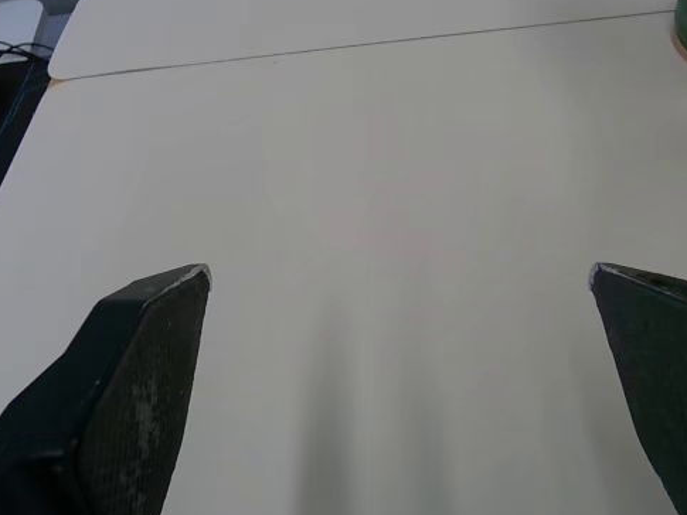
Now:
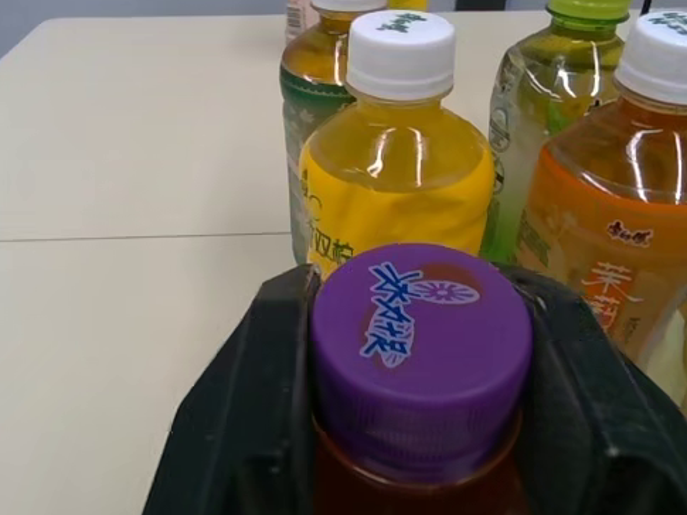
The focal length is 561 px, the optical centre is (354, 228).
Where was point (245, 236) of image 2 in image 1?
[595, 22]
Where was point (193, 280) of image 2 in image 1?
[555, 79]
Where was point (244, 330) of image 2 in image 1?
on the gripper
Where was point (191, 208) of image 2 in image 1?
out of view
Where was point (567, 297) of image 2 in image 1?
on the gripper
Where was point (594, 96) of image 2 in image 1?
out of view
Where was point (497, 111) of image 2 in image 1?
out of view
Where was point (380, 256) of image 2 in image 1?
moved
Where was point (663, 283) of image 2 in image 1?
out of view
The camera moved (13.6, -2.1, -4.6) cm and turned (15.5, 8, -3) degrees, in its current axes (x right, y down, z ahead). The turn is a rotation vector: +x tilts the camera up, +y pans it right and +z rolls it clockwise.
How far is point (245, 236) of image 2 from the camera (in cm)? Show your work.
Match in image 1: (595, 22)
Lens distortion: small
With the camera's turn undone = (595, 22) rotated by (-15.5, -8, 3) degrees = (502, 197)
Disparity in x = 502 - 245 = 257 px
Pixels from centre = 502 - 354 = 148 px
Depth = (focal length * move right - pixels from centre * move ahead) / disparity = (561 * 13.6 - 148 * (-4.6)) / 257 = (7629.6 - (-680.8)) / 257 = 8310.4 / 257 = 32.3 cm
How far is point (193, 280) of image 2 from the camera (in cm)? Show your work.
Match in image 1: (555, 79)
Lens distortion: small
With the camera's turn undone = (555, 79) rotated by (-15.5, -8, 3) degrees = (468, 245)
Disparity in x = 468 - 193 = 275 px
Pixels from centre = 468 - 354 = 114 px
Depth = (focal length * move right - pixels from centre * move ahead) / disparity = (561 * 13.6 - 114 * (-4.6)) / 275 = (7629.6 - (-524.4)) / 275 = 8154 / 275 = 29.7 cm
